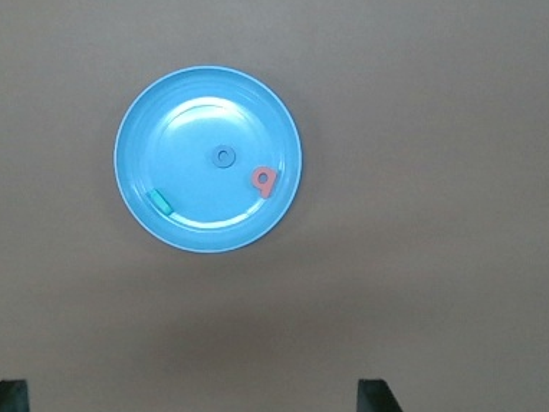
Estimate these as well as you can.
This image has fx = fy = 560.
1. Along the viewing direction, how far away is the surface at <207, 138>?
59.5 centimeters
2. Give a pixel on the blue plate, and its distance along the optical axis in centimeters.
<199, 119>, 59.1 centimeters
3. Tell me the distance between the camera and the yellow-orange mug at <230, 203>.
I don't see any yellow-orange mug in this image.
